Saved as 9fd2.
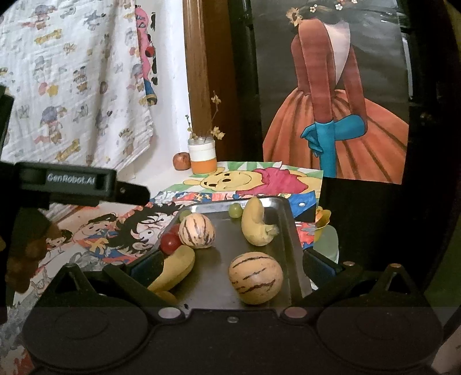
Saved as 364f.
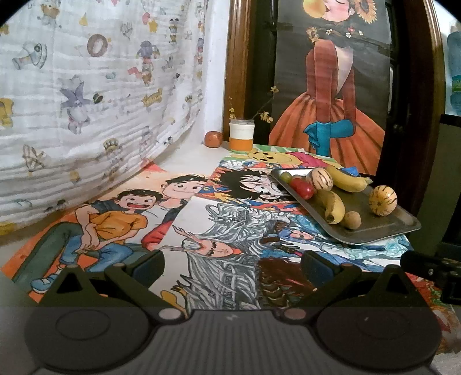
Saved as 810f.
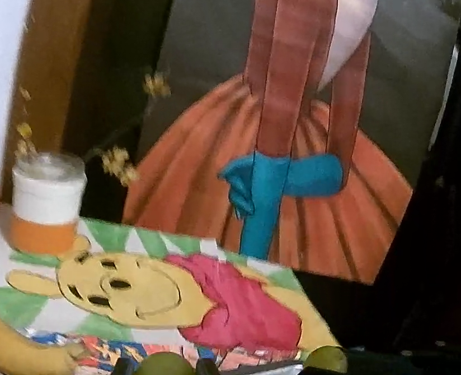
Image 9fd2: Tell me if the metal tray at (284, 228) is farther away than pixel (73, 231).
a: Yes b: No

b

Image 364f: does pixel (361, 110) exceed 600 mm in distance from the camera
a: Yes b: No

a

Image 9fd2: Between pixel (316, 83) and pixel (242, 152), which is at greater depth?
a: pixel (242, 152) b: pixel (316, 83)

a

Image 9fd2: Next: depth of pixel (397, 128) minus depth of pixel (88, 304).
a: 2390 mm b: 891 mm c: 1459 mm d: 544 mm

d

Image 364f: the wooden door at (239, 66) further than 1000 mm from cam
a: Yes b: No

b

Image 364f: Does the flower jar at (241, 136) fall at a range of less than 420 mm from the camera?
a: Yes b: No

b

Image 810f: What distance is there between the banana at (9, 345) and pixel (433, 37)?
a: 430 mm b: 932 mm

b

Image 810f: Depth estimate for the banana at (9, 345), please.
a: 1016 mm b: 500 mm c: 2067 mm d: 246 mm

d

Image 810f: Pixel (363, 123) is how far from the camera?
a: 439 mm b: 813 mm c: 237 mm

b

